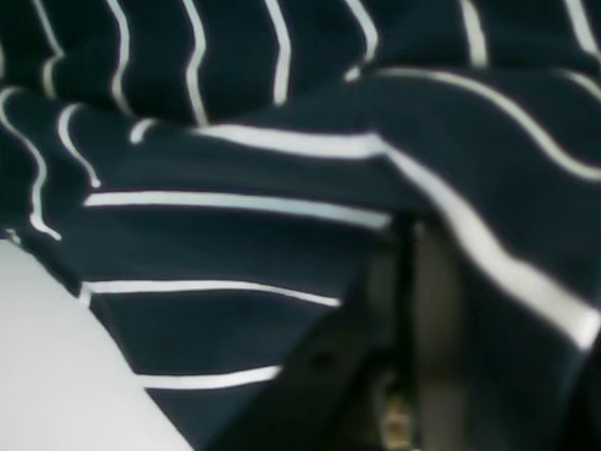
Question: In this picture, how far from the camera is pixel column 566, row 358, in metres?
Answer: I'd say 0.080 metres.

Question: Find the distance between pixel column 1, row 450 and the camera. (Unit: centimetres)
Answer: Roughly 31.1 centimetres.

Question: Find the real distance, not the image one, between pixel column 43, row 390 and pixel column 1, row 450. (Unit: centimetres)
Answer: Close to 4.3 centimetres.

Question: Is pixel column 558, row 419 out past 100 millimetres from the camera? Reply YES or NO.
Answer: NO

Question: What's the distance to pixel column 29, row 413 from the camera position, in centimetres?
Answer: Roughly 29.8 centimetres.

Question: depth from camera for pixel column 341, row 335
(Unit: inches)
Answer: Pixel column 341, row 335 sits about 3.6 inches away.

